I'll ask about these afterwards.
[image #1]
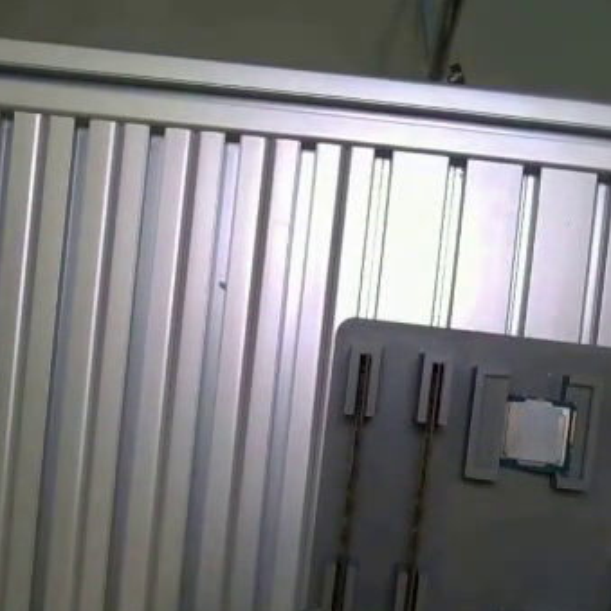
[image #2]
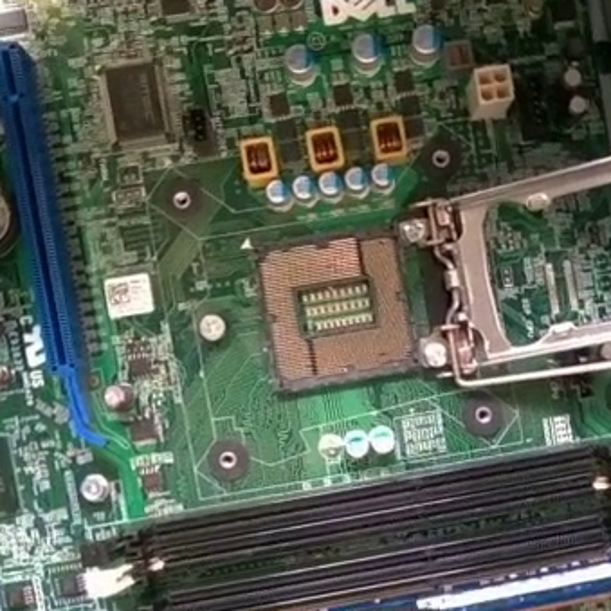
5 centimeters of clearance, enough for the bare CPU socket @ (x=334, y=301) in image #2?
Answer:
yes
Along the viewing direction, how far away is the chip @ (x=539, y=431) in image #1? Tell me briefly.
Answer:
The chip @ (x=539, y=431) in image #1 sits 36.0 centimeters from the camera.
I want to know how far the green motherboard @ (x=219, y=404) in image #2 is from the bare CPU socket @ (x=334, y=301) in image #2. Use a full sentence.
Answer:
distance from the green motherboard @ (x=219, y=404) in image #2 to the bare CPU socket @ (x=334, y=301) in image #2 is roughly 4.4 centimeters
